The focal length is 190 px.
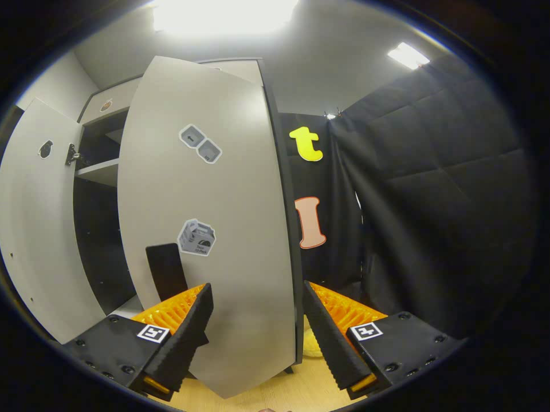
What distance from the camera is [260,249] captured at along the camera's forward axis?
294mm

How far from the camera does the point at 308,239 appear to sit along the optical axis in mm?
975

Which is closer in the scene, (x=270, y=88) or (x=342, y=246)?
(x=270, y=88)

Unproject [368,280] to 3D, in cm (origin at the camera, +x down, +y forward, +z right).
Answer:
(48.5, 89.1, 55.7)

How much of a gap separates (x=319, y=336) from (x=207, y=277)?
0.730 feet

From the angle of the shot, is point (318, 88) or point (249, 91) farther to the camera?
point (318, 88)

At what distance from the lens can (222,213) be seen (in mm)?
275

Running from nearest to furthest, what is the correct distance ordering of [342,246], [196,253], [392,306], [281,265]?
[196,253] < [281,265] < [392,306] < [342,246]

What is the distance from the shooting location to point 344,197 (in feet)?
3.567

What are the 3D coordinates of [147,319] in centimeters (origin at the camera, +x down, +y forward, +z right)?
(7.5, 6.6, -7.1)

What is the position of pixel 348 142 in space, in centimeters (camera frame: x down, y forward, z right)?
(-46.3, 106.1, 48.2)

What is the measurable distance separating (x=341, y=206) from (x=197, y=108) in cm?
100.8

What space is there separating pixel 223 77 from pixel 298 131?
2.976 feet

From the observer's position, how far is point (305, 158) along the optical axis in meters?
1.080

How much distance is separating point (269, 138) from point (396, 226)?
2.647 ft

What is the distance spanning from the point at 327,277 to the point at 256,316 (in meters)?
0.823

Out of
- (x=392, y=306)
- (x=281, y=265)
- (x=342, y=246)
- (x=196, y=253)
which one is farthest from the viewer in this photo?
(x=342, y=246)

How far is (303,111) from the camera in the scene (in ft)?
4.019

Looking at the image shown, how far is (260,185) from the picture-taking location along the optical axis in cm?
30.3

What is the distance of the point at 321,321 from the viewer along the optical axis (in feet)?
0.302

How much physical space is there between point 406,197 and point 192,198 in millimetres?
869

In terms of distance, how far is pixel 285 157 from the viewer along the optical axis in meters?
0.324

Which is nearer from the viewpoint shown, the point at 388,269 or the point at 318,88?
the point at 388,269
